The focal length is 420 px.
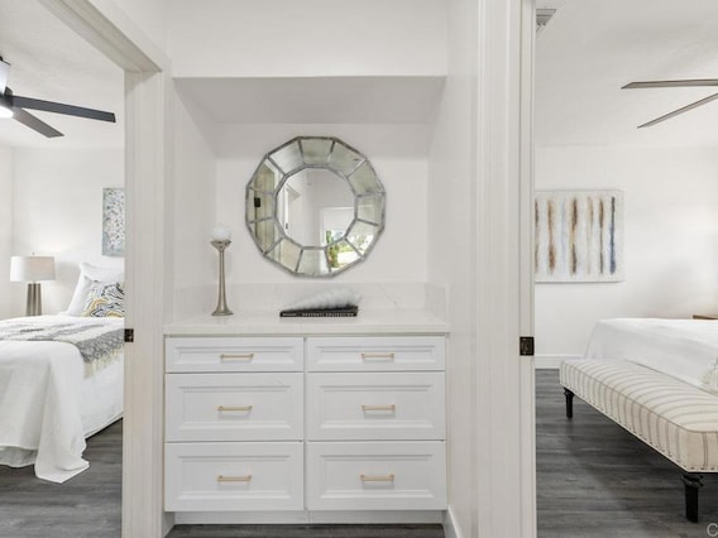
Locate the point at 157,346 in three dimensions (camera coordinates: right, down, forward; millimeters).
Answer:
(-845, 327, 1778)

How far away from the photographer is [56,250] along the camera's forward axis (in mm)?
4534

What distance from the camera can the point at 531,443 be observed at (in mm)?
1285

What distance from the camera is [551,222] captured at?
4552 mm

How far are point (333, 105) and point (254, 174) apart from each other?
614 millimetres

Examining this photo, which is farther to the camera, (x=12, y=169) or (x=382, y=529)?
(x=12, y=169)

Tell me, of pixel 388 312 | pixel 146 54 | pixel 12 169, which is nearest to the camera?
pixel 146 54

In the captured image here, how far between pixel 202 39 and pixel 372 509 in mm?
2195

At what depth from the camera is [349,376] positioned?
1834mm

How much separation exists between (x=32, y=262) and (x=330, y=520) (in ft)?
13.5

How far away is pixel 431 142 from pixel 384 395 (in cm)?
136

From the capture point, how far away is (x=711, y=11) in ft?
6.99

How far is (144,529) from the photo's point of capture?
174 centimetres

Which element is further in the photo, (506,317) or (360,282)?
(360,282)

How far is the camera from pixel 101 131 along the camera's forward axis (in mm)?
3935

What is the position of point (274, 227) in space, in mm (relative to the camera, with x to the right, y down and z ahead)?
(-491, -240, 2471)

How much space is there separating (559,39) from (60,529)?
353 centimetres

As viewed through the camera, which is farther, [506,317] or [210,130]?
[210,130]

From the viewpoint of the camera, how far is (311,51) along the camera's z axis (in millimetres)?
1884

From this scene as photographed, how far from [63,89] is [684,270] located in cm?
601

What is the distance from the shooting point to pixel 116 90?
300 cm

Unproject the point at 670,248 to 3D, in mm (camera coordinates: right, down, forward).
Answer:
(3412, -227, 4563)

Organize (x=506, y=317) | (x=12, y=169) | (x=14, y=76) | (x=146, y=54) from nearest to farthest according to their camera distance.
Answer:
1. (x=506, y=317)
2. (x=146, y=54)
3. (x=14, y=76)
4. (x=12, y=169)
